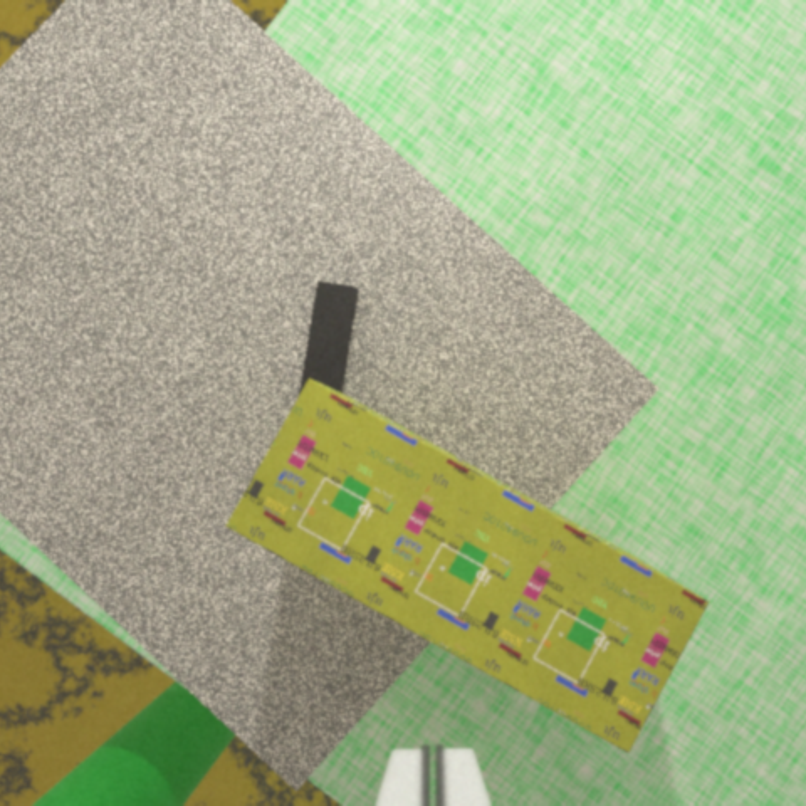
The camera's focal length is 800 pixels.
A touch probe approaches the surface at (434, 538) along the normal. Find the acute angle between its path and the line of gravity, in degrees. 0°
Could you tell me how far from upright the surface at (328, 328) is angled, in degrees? 90°
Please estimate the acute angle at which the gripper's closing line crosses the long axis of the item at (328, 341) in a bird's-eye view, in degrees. 81°
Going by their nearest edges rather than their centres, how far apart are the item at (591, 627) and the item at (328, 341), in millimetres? 5 mm
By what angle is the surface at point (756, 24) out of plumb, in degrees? 90°
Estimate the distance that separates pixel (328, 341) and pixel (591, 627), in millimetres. 279 mm
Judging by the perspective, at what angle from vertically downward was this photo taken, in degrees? 4°
